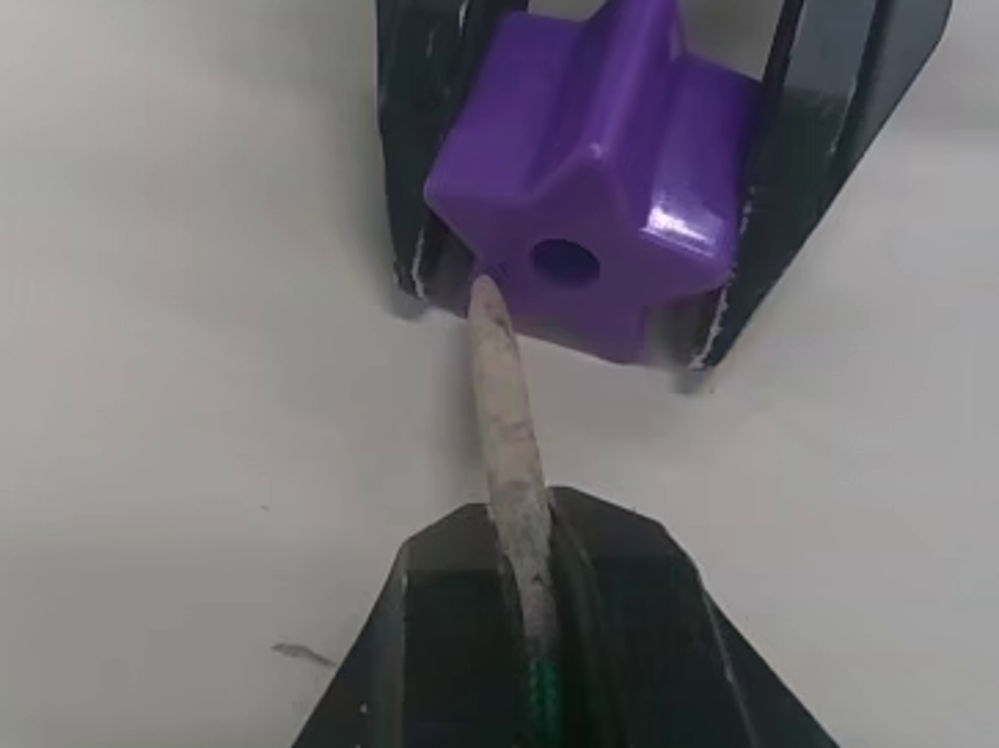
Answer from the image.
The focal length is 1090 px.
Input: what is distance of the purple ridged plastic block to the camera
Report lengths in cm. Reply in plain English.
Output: Somewhere near 10.8 centimetres.
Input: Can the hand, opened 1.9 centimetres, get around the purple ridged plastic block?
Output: no
